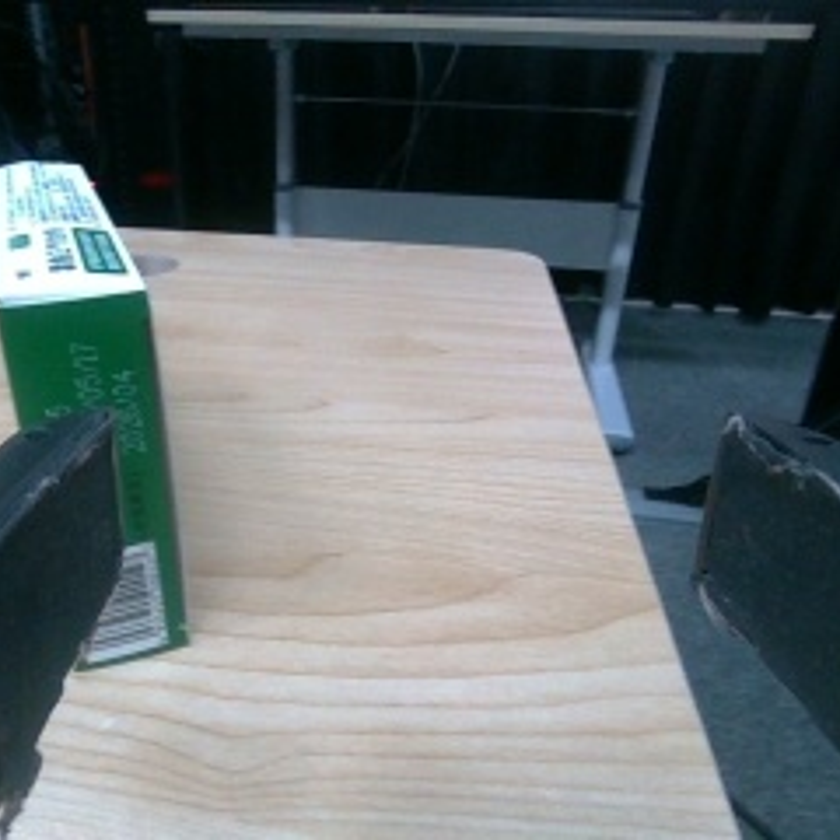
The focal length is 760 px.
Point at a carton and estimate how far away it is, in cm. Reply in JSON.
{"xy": [75, 351], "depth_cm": 14.3}
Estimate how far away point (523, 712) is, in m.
0.172
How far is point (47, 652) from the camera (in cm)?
7.8
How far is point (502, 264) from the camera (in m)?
0.486
